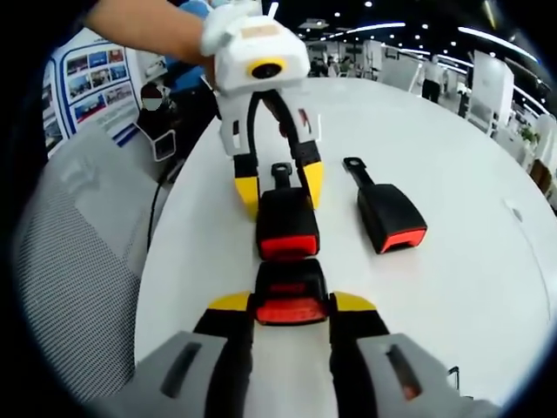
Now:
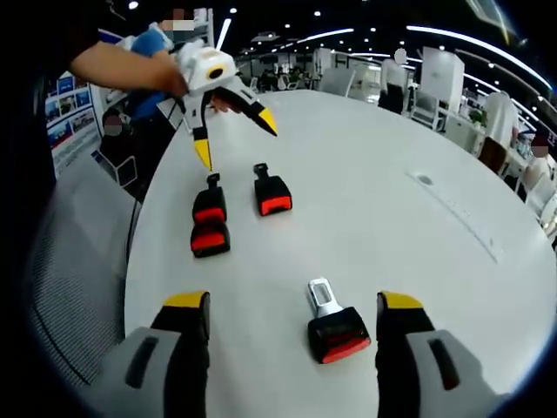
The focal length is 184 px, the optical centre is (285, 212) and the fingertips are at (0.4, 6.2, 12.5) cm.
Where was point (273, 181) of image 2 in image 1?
[395, 198]
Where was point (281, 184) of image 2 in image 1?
[412, 207]
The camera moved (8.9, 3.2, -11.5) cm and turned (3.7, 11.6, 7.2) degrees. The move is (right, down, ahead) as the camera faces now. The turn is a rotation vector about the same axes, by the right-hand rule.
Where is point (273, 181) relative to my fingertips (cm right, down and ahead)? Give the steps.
Same point in image 1: (395, 198)
Lens distortion: too large to triangulate
Depth by eye ≈ 29.2 cm
Right of the camera = (x − centre x) × depth ÷ focal length = (273 − 285) × 29.2 ÷ 184 = -1.9 cm
Down from the camera = (y − centre y) × depth ÷ focal length = (181 − 212) × 29.2 ÷ 184 = -4.9 cm
Offset = (right, down, depth) − fingertips = (-1.9, -4.9, 29.2) − (0.4, 6.2, 12.5) = (-2.3, -11.1, 16.7) cm
Would the fingertips close on that exact spot? no
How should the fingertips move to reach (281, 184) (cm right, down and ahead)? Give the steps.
Same point in image 1: (412, 207)
Lens distortion: too large to triangulate
Depth by eye ≈ 28.1 cm
Right of the camera = (x − centre x) × depth ÷ focal length = (281 − 285) × 28.1 ÷ 184 = -0.6 cm
Down from the camera = (y − centre y) × depth ÷ focal length = (184 − 212) × 28.1 ÷ 184 = -4.3 cm
Offset = (right, down, depth) − fingertips = (-0.6, -4.3, 28.1) − (0.4, 6.2, 12.5) = (-1.0, -10.5, 15.6) cm
Would the fingertips close on that exact spot? no
